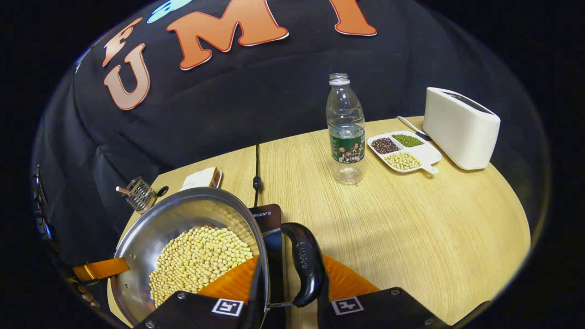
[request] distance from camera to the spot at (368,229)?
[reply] 0.229 meters
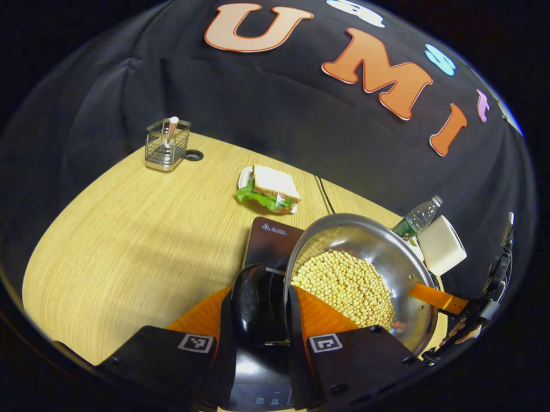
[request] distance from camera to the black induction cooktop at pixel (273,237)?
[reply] 0.269 meters
